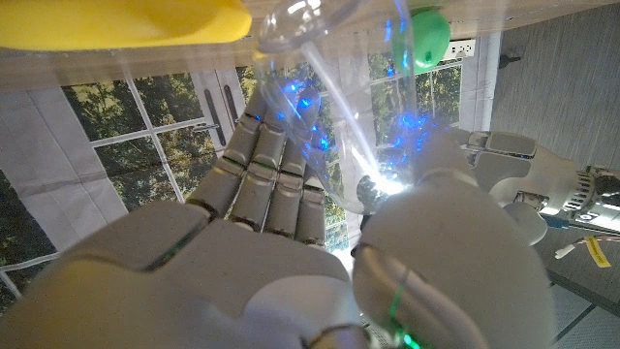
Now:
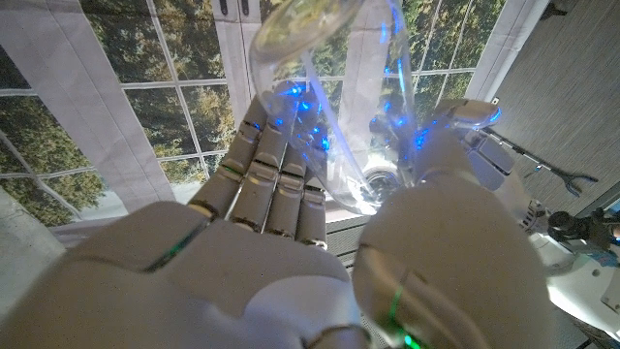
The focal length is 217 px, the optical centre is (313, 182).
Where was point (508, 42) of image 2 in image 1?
[478, 94]
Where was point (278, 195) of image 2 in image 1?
moved
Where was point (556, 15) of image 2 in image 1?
[512, 62]
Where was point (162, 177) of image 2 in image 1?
hidden
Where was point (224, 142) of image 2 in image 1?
hidden
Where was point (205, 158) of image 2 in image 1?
hidden
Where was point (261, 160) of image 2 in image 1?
moved
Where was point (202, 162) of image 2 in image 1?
hidden
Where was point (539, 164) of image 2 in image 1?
hidden
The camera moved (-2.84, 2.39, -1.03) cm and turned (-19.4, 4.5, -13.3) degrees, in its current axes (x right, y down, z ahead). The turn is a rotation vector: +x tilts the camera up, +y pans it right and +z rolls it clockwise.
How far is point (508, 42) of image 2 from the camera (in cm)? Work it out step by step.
Same point in image 1: (478, 94)
Lens distortion: small, but non-square pixels can throw off triangulation
Depth by eye: about 74.7 cm
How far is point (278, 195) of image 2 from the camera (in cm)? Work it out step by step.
Same point in image 1: it moved, so can't triangulate
Depth by eye: about 10.8 cm
